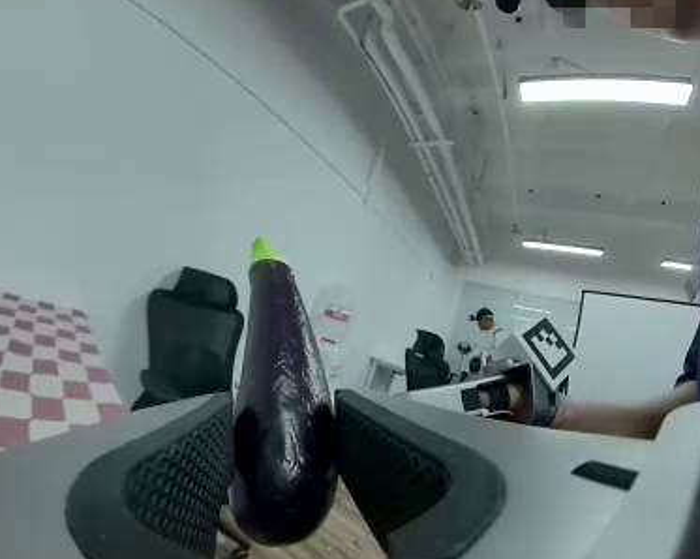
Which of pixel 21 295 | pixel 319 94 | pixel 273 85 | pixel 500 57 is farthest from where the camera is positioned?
pixel 500 57

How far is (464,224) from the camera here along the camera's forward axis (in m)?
3.579

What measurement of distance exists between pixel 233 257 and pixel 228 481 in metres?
1.354

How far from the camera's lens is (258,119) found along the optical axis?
1.212 metres

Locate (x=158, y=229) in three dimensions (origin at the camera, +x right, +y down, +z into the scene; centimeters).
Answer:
(-77.0, -19.4, 96.2)

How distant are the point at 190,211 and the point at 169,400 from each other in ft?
2.596

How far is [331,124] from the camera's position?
5.478 feet

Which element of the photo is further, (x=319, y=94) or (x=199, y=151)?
(x=319, y=94)

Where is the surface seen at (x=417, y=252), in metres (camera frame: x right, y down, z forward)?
(0.816, -0.318, 3.447)

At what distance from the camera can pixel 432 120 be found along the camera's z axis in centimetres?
180.5

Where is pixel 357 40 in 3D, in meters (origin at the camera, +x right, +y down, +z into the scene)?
(0.106, -1.298, 1.259)

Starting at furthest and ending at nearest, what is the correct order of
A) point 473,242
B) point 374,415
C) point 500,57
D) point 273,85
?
1. point 473,242
2. point 500,57
3. point 273,85
4. point 374,415

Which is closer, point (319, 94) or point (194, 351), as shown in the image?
point (194, 351)

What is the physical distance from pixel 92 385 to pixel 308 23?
2.013 m

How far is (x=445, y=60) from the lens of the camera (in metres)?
2.080

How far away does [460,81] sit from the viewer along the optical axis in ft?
7.477

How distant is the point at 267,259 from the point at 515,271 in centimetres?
545.0

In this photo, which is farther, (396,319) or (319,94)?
(396,319)

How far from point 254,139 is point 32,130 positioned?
3.150 feet

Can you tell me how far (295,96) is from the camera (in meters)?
1.369

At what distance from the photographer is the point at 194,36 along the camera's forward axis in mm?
809

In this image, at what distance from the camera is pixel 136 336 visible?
983mm

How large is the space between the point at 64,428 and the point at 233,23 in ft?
5.267
